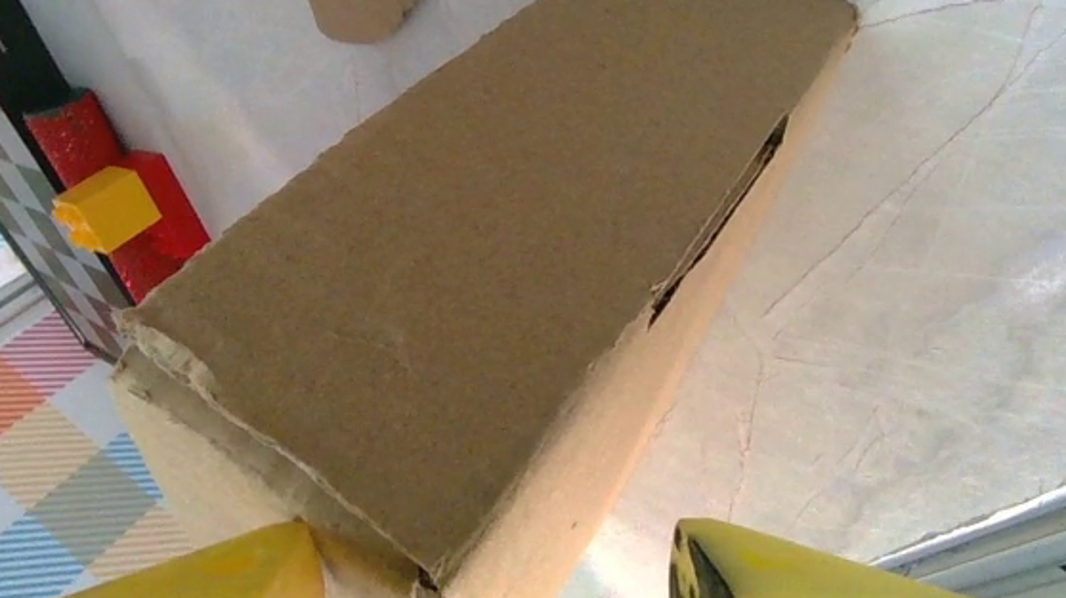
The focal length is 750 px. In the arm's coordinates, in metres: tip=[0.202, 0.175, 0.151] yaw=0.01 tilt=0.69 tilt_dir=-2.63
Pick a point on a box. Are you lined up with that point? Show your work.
Box: at (495, 253)
Going straight down, the gripper lands at: (498, 557)
Gap right in the image ≈ -0.021 m
Gap up in the image ≈ 0.017 m
Image right, in the arm's axes = (cos(yaw), sin(yaw)) = (cos(0.01), sin(0.01)) = (1.000, 0.010)
Image up, in the arm's axes = (-sin(yaw), cos(yaw)) = (-0.010, 1.000)
Move = gap right × image right + gap up × image up = -0.021 × (1.000, 0.010) + 0.017 × (-0.010, 1.000) = (-0.021, 0.017) m
Target = tip + move = (0.202, 0.175) + (-0.021, 0.017) = (0.181, 0.192) m
Distance to move = √((-0.021)² + 0.017²) = 0.027 m
Lined up (within 0.02 m)? 0.027 ≥ 0.02, so no
